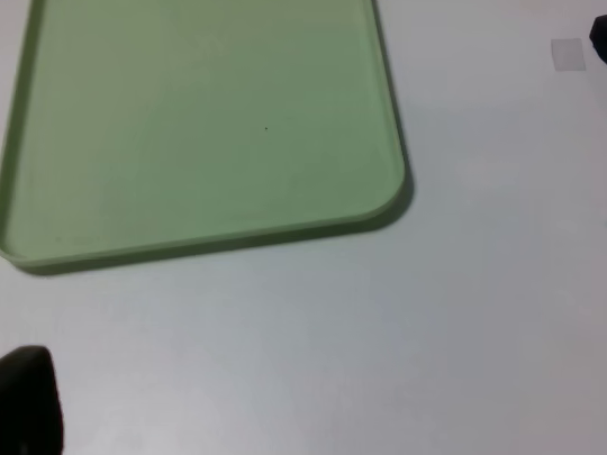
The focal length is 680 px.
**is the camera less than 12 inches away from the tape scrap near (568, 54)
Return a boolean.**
False

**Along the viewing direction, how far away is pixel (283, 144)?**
About 17.9 inches

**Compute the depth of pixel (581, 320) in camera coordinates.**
About 14.6 inches

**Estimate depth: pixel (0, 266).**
About 17.2 inches

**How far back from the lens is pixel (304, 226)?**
About 16.2 inches

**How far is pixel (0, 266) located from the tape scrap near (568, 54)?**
About 15.6 inches

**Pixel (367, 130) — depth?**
About 17.8 inches

